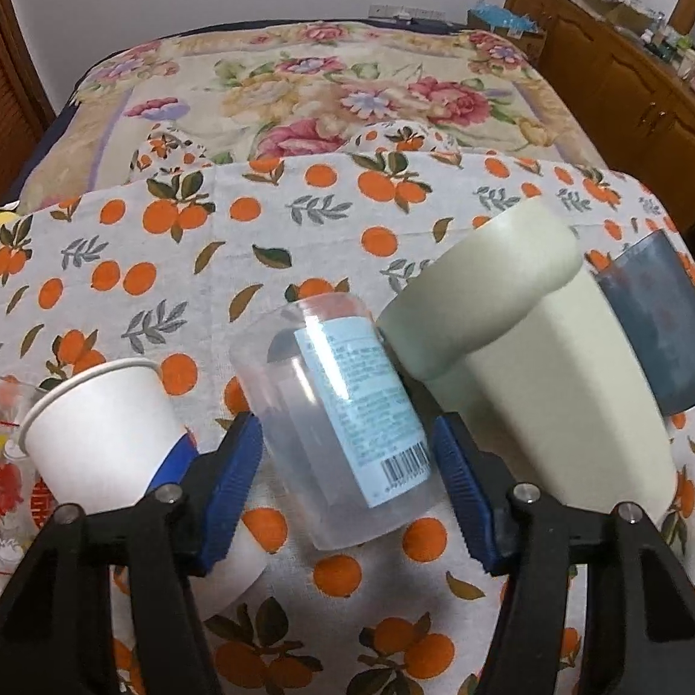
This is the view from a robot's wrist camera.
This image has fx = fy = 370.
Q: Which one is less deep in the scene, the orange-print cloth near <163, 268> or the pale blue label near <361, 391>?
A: The pale blue label is nearer the lens.
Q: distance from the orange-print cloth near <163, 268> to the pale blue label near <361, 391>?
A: ~0.138 metres
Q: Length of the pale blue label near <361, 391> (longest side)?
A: My estimate is 0.060 metres.
